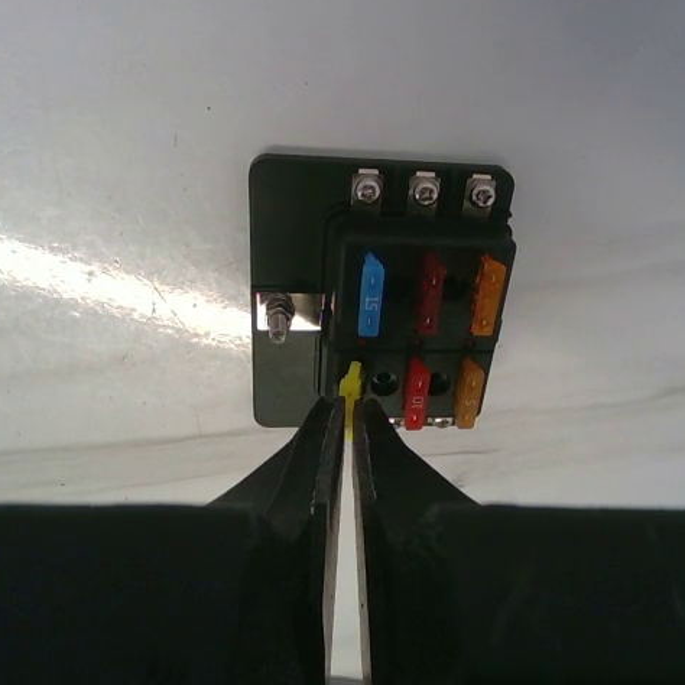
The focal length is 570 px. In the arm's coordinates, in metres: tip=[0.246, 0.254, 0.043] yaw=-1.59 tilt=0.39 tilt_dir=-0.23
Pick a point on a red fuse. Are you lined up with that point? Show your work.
Red fuse: at (419, 375)
Spot straight below the gripper: (334, 382)
Offset right in the picture ≈ 0.022 m
Offset up in the picture ≈ 0.007 m
Picture right, in the arm's axes = (cos(yaw), sin(yaw)) = (cos(-1.59), sin(-1.59)) = (-0.019, -1.000)
Picture up, in the arm's axes = (-sin(yaw), cos(yaw)) = (1.000, -0.019)
Move = offset right × picture right + offset up × picture up = 0.022 × (-0.019, -1.000) + 0.007 × (1.000, -0.019) = (0.007, -0.022) m
Goal = tip + move = (0.246, 0.254) + (0.007, -0.022) = (0.253, 0.232) m
Distance to move = √(0.007² + (-0.022)²) = 0.023 m
Lined up (within 0.02 m)? 0.023 ≥ 0.02, so no
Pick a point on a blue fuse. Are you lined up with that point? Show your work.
Blue fuse: at (372, 276)
Spot straight below the gripper: (334, 382)
Offset right in the picture ≈ 0.009 m
Offset up in the picture ≈ 0.036 m
Picture right, in the arm's axes = (cos(yaw), sin(yaw)) = (cos(-1.59), sin(-1.59)) = (-0.019, -1.000)
Picture up, in the arm's axes = (-sin(yaw), cos(yaw)) = (1.000, -0.019)
Move = offset right × picture right + offset up × picture up = 0.009 × (-0.019, -1.000) + 0.036 × (1.000, -0.019) = (0.036, -0.010) m
Goal = tip + move = (0.246, 0.254) + (0.036, -0.010) = (0.282, 0.244) m
Distance to move = √(0.036² + (-0.010)²) = 0.037 m
Lined up (within 0.02 m)? 0.037 ≥ 0.02, so no
